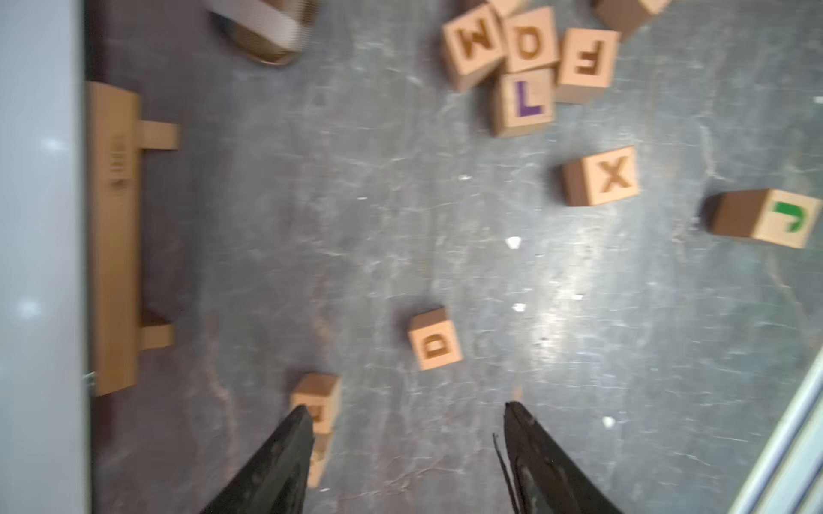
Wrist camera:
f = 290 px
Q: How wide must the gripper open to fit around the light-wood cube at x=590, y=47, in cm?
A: It measures about 3.3 cm.
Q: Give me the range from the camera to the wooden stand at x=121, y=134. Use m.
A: Around 0.183 m.
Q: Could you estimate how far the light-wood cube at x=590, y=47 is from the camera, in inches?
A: 6.9 in, roughly.
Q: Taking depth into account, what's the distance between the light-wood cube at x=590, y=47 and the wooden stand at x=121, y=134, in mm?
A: Estimated: 297 mm.
